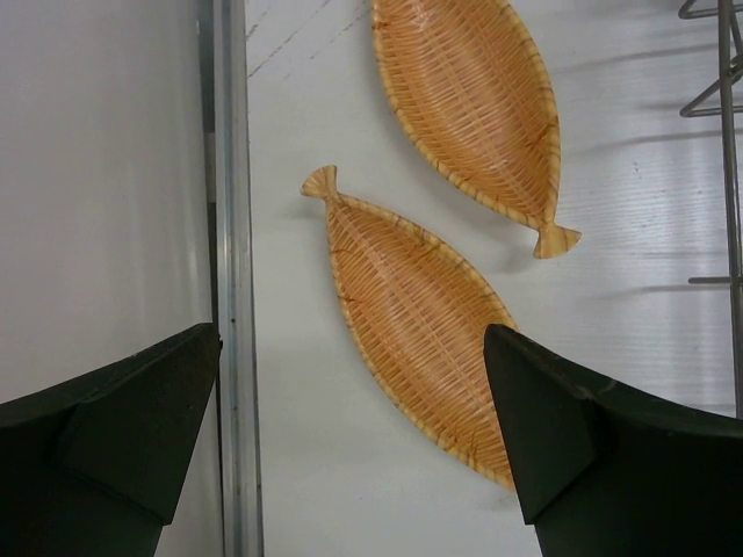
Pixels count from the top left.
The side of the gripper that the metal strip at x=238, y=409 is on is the left.
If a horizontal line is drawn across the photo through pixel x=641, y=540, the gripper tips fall above it.
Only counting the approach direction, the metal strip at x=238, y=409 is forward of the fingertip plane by 0.102 m.
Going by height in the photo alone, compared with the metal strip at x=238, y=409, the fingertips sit higher.
